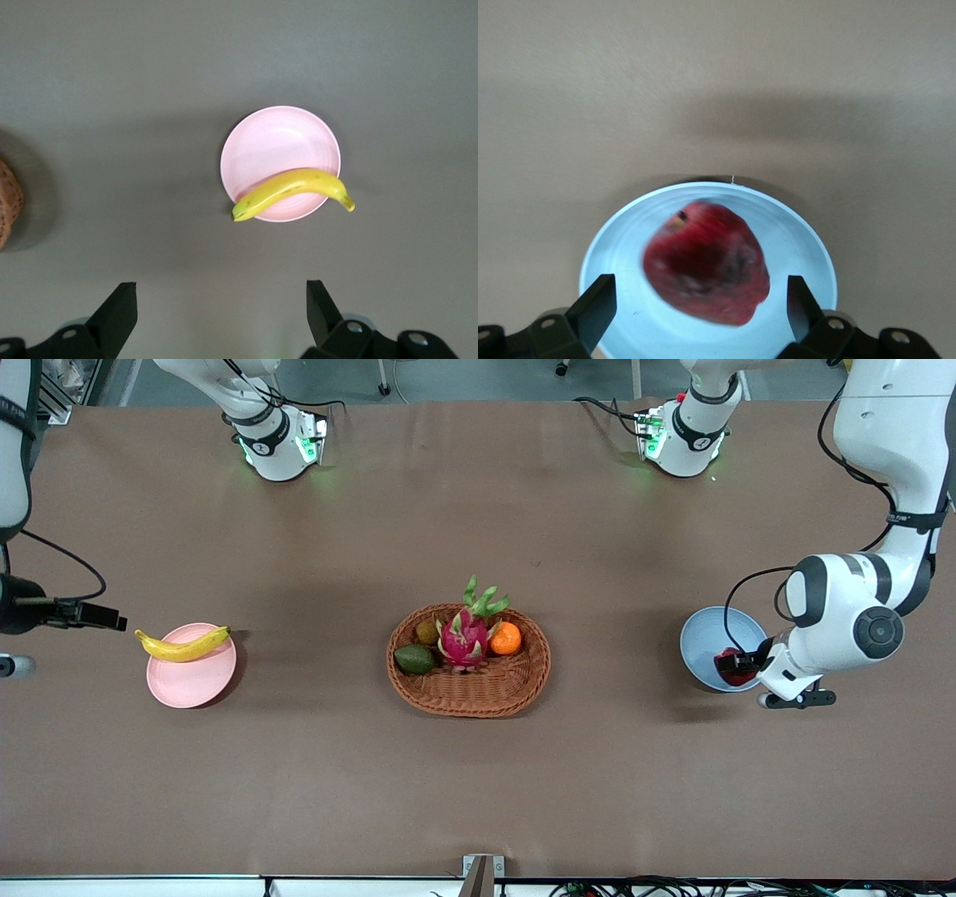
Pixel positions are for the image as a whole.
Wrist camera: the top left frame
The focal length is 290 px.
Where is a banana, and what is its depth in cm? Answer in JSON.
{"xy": [291, 191], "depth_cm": 46.6}
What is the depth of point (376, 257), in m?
0.550
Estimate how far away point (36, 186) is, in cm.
52.5
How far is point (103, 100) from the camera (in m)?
0.477
